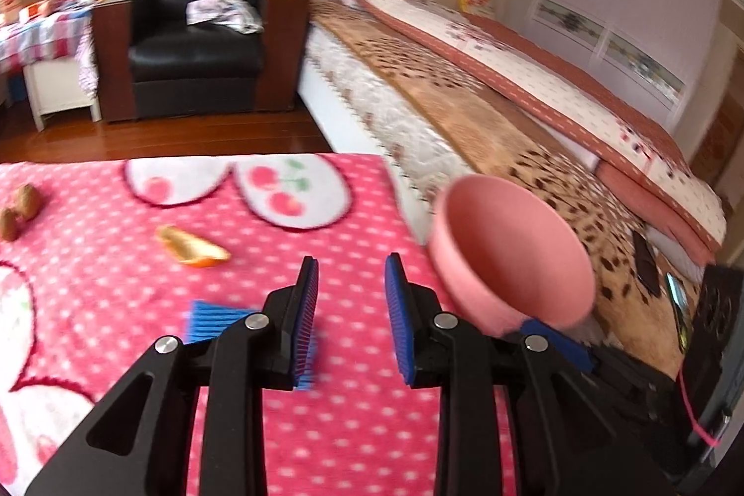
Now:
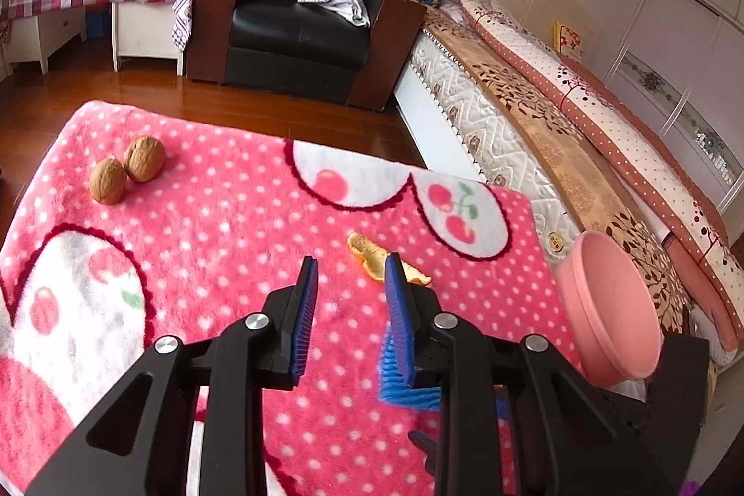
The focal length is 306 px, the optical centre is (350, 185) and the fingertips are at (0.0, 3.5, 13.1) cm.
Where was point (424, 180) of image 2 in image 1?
[247, 165]
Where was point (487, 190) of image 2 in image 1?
[324, 160]
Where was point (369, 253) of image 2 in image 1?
[179, 241]
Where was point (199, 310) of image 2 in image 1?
[61, 304]
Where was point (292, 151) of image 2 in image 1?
[127, 168]
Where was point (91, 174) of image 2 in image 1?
out of view
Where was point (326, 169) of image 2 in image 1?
[154, 177]
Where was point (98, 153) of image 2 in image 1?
[3, 204]
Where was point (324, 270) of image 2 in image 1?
[144, 261]
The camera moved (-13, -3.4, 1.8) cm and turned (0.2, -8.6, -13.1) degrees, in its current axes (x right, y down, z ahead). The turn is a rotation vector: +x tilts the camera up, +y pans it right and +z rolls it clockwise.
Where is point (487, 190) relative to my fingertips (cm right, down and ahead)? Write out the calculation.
Match in image 1: (324, 160)
Lens distortion: too large to triangulate
Estimated depth: about 32.7 cm
Right of the camera: about 15.7 cm
Down from the camera: about 0.6 cm
From the fingertips = (right, down, depth) - fingertips = (15.7, 0.6, 32.7) - (0.0, 3.5, 13.1) = (15.7, -2.9, 19.6) cm
Between the fingers? no
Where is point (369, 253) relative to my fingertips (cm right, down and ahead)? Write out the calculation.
Match in image 1: (179, 241)
Lens distortion: too large to triangulate
Estimated depth: about 22.3 cm
Right of the camera = (x - centre x) * depth / focal length = (369 - 350) * 22.3 / 306 = 1.4 cm
Down from the camera = (y - centre y) * depth / focal length = (253 - 185) * 22.3 / 306 = 5.0 cm
From the fingertips = (right, down, depth) - fingertips = (1.4, 5.0, 22.3) - (0.0, 3.5, 13.1) = (1.4, 1.5, 9.2) cm
Between the fingers? no
